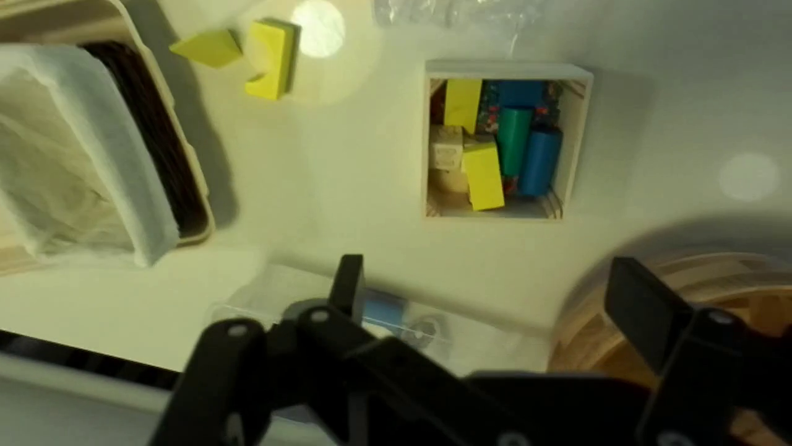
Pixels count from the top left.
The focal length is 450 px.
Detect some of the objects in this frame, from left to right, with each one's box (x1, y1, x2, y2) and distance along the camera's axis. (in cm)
- yellow block: [170, 30, 242, 68]; 38.7 cm
- clear plastic container: [207, 265, 548, 376]; 55.8 cm
- yellow block: [246, 20, 296, 100]; 38.0 cm
- blue block: [360, 288, 405, 336]; 50.5 cm
- wooden box: [421, 60, 593, 221]; 43.4 cm
- natural wood block: [429, 125, 463, 170]; 40.4 cm
- yellow block: [444, 79, 482, 134]; 40.1 cm
- yellow block: [463, 141, 505, 211]; 39.9 cm
- green cylinder: [497, 108, 533, 177]; 40.4 cm
- blue block: [499, 80, 544, 108]; 39.5 cm
- blue cylinder: [517, 128, 562, 196]; 40.7 cm
- round wooden basket: [548, 253, 792, 445]; 40.0 cm

